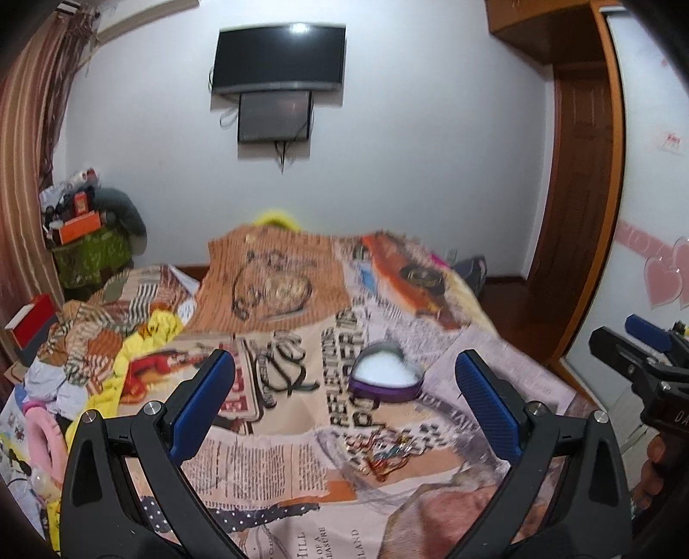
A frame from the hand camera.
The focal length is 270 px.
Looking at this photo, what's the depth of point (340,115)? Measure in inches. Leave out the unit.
51
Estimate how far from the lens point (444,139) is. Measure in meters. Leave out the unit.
1.45
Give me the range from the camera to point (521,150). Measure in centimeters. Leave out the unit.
153
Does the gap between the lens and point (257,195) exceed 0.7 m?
Yep
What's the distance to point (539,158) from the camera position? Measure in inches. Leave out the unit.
62
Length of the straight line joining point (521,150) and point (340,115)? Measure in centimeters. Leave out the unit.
141
